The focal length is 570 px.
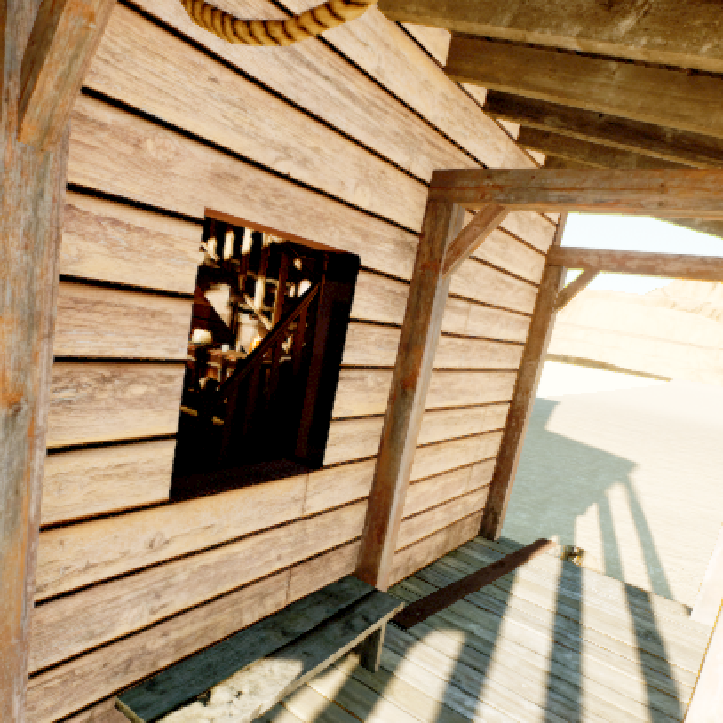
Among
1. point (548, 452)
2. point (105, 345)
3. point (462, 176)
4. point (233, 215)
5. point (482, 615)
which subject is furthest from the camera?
point (548, 452)

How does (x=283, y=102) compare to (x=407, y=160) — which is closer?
(x=283, y=102)

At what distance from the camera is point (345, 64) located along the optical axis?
259 centimetres

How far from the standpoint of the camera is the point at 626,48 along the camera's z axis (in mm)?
2217

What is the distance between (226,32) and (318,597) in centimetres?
273

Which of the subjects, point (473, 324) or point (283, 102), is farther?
point (473, 324)

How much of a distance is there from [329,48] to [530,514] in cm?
722

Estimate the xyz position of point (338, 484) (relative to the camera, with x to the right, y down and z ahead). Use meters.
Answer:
(-0.14, 0.72, 3.25)

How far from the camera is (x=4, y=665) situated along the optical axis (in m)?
1.49

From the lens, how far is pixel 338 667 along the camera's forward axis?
3067mm

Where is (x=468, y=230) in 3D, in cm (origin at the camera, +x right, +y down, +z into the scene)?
(56, -71, 334)

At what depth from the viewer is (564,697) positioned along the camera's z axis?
3292 millimetres

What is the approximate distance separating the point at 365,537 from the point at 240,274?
323 centimetres

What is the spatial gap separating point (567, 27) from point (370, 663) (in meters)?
3.07

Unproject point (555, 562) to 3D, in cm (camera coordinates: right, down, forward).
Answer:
(177, 189, 543)

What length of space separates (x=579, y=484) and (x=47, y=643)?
10424mm

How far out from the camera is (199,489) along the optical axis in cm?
235

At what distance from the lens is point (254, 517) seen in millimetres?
2647

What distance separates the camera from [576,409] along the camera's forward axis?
24.1 metres

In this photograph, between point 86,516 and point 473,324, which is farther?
point 473,324

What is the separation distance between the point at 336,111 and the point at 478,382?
2.74 metres

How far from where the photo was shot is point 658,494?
11.2 meters

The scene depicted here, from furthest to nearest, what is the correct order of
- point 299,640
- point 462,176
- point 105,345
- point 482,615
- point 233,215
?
point 482,615 → point 462,176 → point 299,640 → point 233,215 → point 105,345
